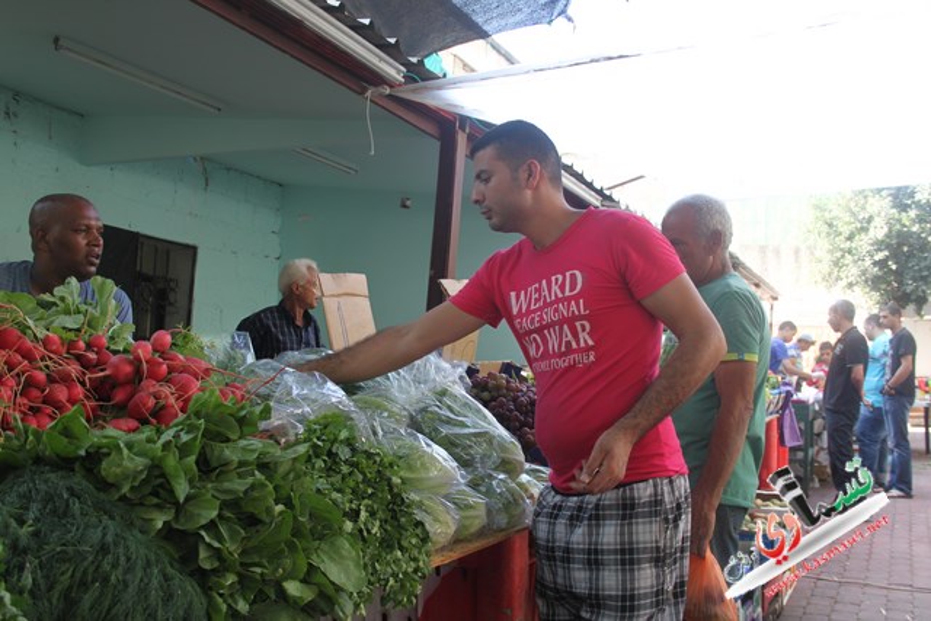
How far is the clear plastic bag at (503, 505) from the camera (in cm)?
264.8
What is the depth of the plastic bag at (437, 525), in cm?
222.3
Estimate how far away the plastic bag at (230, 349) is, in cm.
295.3
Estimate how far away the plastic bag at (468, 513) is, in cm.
242.4
